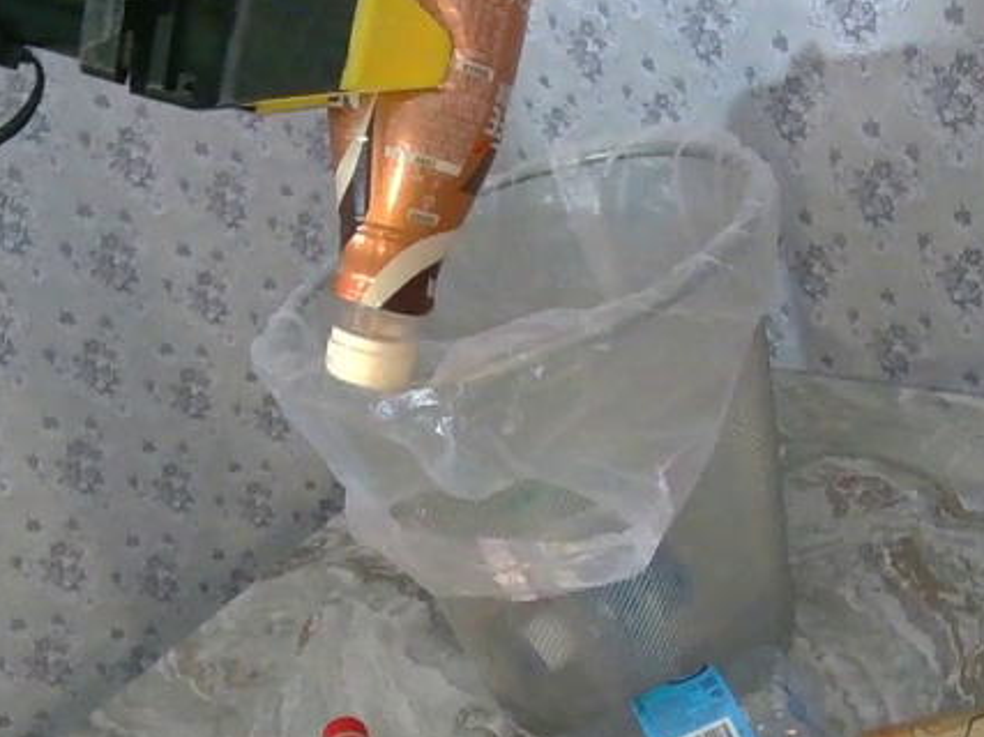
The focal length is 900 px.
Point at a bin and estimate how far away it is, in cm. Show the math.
Location: (710, 494)
Opposite edges: (350, 526), (767, 359)
Size in pixels = sqrt((767 - 350)**2 + (526 - 359)**2) = 449 px
Actual size ~ 22.4 cm
Depth = focal length * actual size / size in pixels = 900 * 22.4 / 449 = 44.9 cm
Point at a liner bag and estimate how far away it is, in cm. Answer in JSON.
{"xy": [480, 468], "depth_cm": 36.4}
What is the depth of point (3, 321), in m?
0.699
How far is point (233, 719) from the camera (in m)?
0.681
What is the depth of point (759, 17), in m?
0.623
